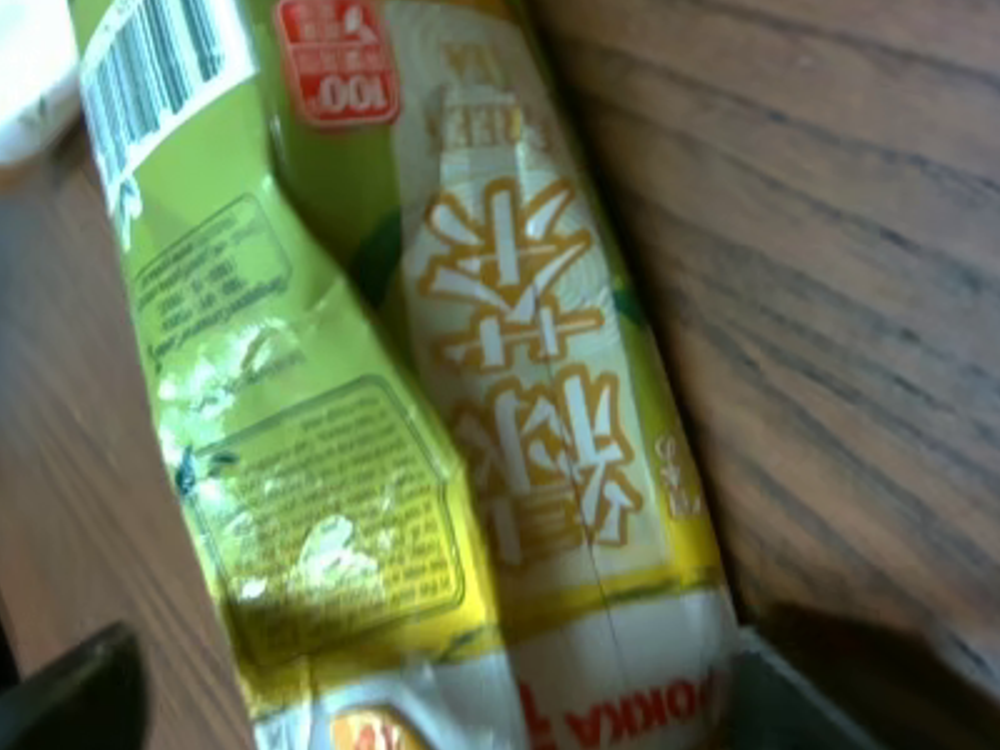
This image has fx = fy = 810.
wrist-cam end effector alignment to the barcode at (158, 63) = 33 mm to the left / 64 mm up.
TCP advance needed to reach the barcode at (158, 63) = 31 mm.
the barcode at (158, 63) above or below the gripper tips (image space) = Above.
